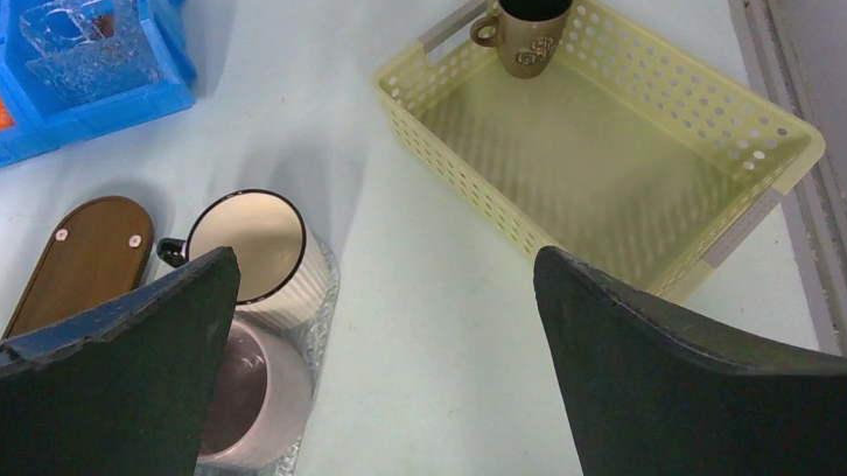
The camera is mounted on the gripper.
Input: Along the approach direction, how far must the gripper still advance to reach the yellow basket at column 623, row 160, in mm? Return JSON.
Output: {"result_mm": 239}
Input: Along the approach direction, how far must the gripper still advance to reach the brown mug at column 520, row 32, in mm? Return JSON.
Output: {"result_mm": 322}
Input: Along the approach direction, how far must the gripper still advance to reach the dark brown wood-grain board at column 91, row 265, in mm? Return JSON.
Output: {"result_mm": 155}
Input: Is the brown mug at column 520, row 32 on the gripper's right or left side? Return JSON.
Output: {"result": "right"}
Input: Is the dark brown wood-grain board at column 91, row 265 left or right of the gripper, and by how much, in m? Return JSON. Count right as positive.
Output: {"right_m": -0.263}
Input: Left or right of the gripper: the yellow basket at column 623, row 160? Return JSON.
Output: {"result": "right"}
